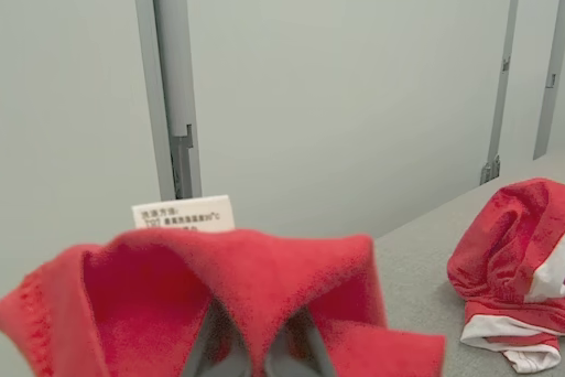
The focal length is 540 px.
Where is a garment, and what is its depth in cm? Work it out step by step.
Pixel: (528, 269)
Endpoints: (523, 182), (532, 372)
Apparent size = √((532 − 523)² + (372 − 182)²) = 190 px
Physical size ≈ 16.5 cm
Depth = focal length × physical size ÷ apparent size = 540 × 16.5 ÷ 190 = 46.9 cm
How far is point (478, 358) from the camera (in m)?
0.47
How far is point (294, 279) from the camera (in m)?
0.09
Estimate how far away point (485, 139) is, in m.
1.45
